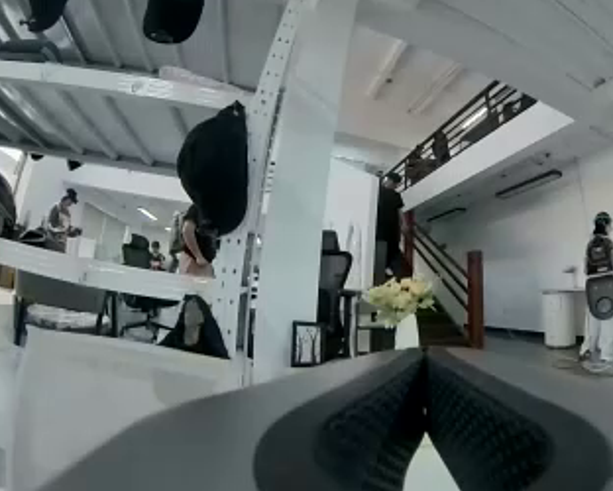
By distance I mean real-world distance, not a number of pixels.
how far away is the spot at pixel (301, 16) from the spot at pixel (610, 81) -> 2.90m
How far back from the lens is the spot at pixel (547, 57)? -> 1.54m
What's farther from the viewpoint: the spot at pixel (610, 81) or the spot at pixel (301, 16)? -> the spot at pixel (610, 81)
Estimate how far from the lens the spot at pixel (525, 211) is. -> 3.61m
Figure out the depth difference between the spot at pixel (325, 146) and the closer spot at pixel (221, 226) -> 0.55m
